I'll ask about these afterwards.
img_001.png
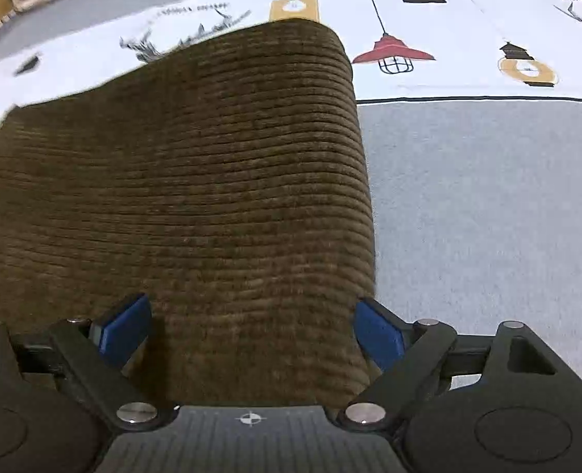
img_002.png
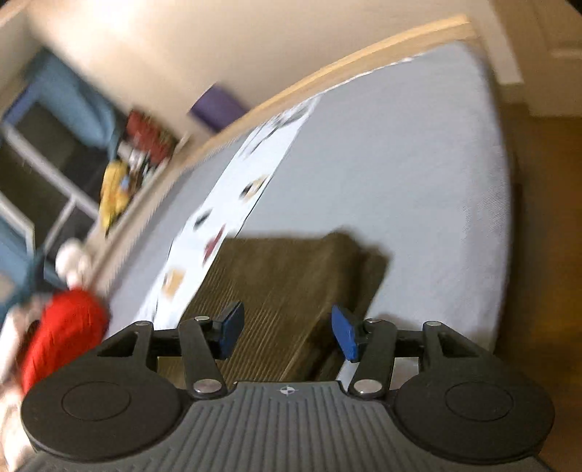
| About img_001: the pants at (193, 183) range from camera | 224 millimetres |
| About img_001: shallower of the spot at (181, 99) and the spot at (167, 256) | the spot at (167, 256) |
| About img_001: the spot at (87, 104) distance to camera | 258 millimetres |
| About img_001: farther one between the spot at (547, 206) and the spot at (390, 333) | the spot at (547, 206) |
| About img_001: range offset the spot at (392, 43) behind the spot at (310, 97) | 136 millimetres |
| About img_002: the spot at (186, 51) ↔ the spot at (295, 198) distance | 1311 millimetres |
